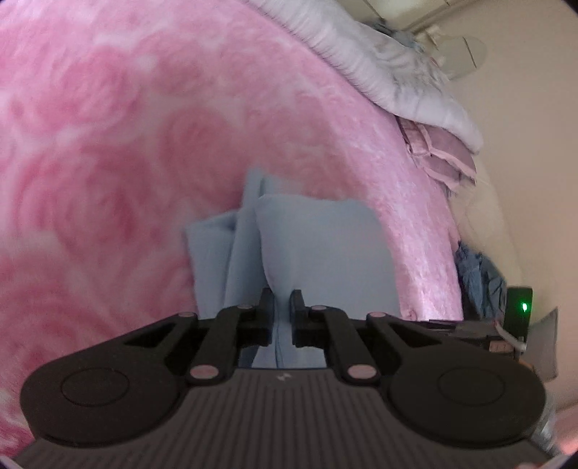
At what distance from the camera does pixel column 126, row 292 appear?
140 millimetres

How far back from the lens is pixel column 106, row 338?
120 millimetres

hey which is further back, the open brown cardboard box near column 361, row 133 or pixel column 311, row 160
Not in frame

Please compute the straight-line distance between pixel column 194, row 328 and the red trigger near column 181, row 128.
Red trigger not found

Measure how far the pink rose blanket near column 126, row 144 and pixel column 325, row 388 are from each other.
203 millimetres

